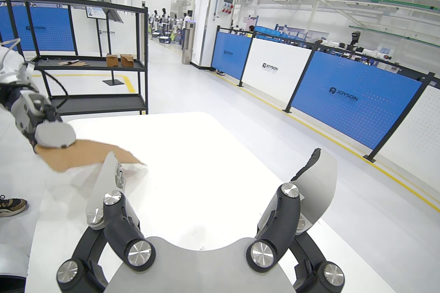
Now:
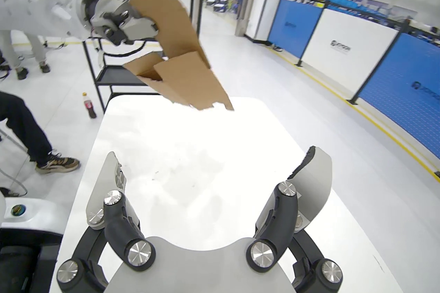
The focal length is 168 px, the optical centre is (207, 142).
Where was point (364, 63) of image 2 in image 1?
[291, 79]
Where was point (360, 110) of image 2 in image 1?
[294, 116]
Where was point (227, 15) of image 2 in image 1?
[172, 46]
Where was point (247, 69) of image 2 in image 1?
[197, 92]
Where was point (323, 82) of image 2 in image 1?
[262, 97]
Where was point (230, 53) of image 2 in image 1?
[178, 79]
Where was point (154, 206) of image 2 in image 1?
hidden
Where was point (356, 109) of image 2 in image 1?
[291, 117]
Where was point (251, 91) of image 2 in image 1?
[202, 110]
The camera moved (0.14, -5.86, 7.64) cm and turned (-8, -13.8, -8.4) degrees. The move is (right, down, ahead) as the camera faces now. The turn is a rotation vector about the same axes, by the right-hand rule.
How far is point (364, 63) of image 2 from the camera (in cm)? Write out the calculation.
Match in image 1: (291, 79)
Lens distortion: too large to triangulate
Depth ≈ 225.0 cm
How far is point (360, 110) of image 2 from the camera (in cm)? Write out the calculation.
Match in image 1: (294, 116)
Lens distortion: too large to triangulate
Depth ≈ 224.5 cm
